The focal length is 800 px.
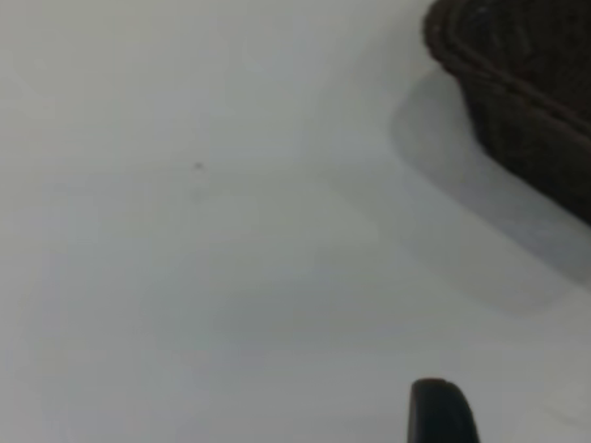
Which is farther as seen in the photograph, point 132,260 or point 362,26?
point 362,26

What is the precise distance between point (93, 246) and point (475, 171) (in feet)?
0.783

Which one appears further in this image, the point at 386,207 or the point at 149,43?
the point at 149,43

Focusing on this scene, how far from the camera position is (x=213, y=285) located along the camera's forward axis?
46.9 centimetres

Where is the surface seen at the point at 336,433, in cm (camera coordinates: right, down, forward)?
(2.2, 11.3, 42.3)

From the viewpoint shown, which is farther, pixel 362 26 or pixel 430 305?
pixel 362 26

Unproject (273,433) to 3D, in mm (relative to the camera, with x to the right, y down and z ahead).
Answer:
(-12, 114, 425)

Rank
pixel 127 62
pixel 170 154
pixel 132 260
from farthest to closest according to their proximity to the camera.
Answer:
1. pixel 127 62
2. pixel 170 154
3. pixel 132 260

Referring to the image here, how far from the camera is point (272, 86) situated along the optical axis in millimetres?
539

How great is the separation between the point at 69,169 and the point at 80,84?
0.068 meters

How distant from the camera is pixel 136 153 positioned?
0.517 m

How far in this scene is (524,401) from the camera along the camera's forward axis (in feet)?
1.401

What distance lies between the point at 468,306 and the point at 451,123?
0.128m

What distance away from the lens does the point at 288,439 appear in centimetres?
42.3

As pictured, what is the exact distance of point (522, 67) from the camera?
1.656 feet

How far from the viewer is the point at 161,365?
0.447m

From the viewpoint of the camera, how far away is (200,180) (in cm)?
50.5

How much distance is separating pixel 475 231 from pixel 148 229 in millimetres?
198

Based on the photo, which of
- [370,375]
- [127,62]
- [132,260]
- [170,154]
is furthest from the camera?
[127,62]

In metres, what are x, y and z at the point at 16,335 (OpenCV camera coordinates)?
(-0.160, 0.065, 0.460)

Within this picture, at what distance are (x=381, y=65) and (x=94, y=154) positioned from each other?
0.649ft

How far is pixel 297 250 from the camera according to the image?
0.478m

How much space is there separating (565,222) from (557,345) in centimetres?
7.9
